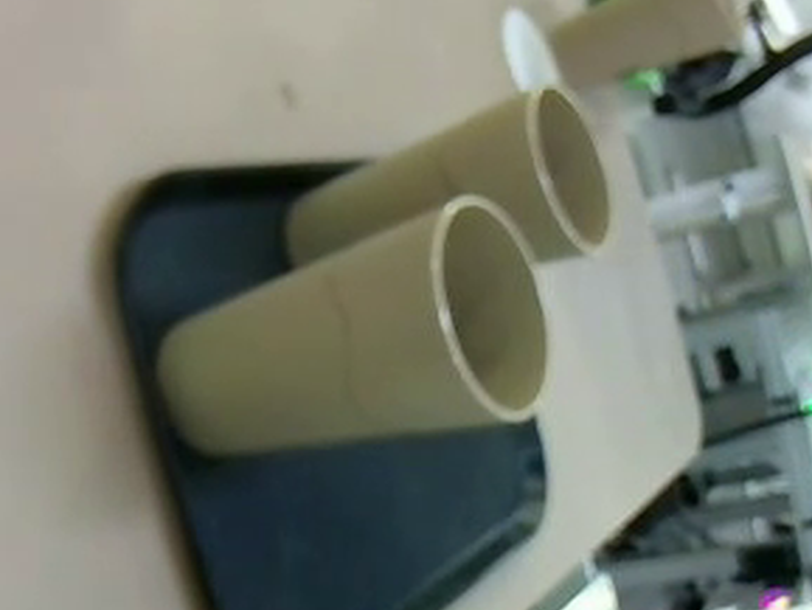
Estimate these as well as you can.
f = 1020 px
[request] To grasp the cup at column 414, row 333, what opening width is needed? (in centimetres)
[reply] Looks like 7.2 cm.
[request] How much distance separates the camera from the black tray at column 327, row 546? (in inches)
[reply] Maybe 20.5 in.
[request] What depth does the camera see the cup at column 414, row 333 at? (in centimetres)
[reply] The cup at column 414, row 333 sits about 35.3 cm away.
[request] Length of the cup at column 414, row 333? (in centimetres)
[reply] 16.6 cm.
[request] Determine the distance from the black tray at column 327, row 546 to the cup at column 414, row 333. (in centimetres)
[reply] Around 19.6 cm, point to point.
